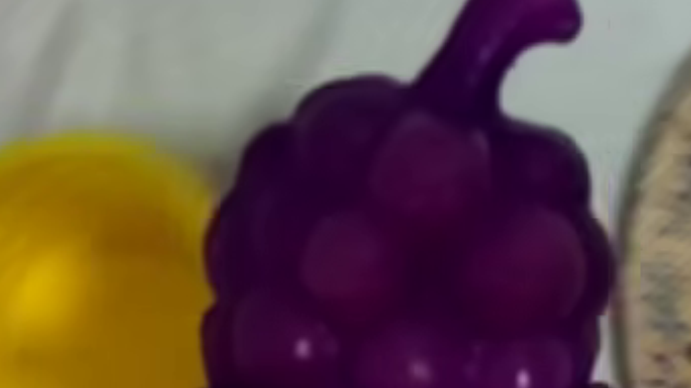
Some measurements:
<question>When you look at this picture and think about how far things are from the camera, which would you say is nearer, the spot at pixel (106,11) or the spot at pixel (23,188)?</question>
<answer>the spot at pixel (23,188)</answer>
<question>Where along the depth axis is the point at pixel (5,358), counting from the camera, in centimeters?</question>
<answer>36.1cm</answer>
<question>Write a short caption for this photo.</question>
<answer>A shiny toy bunch of grapes sits between a rounded yellow object and a speckled beige one on a pale surface.</answer>
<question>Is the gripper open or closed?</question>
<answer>Can't tell; no gripper is visible</answer>
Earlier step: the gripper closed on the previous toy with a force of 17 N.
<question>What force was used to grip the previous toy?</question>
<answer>17 N</answer>
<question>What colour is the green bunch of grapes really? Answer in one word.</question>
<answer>Purple</answer>
